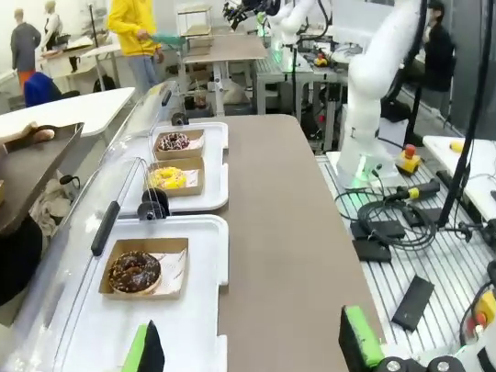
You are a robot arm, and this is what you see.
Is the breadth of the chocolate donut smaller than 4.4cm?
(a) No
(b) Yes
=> (a) No
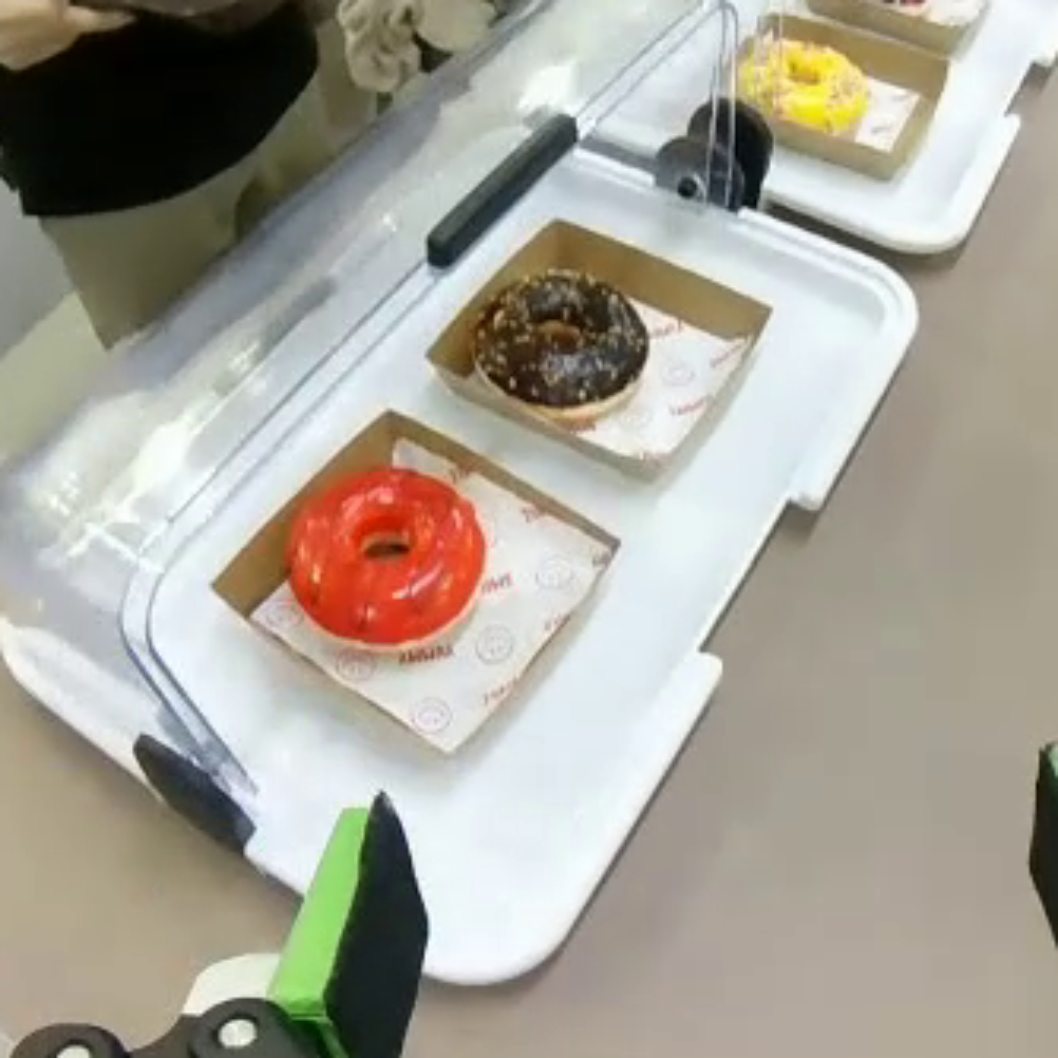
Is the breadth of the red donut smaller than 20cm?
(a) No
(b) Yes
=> (b) Yes
